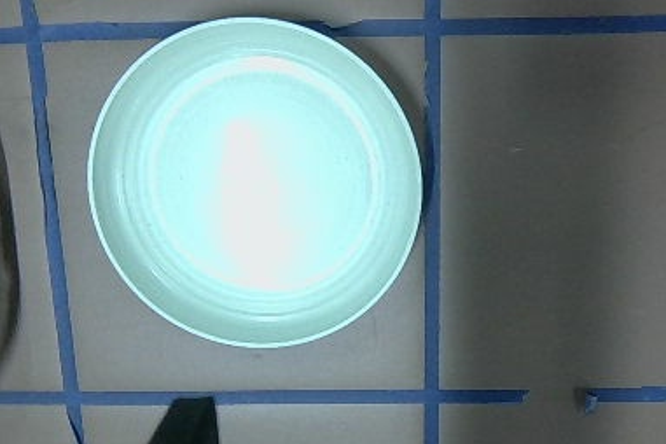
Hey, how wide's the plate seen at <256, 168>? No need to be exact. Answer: 20 cm
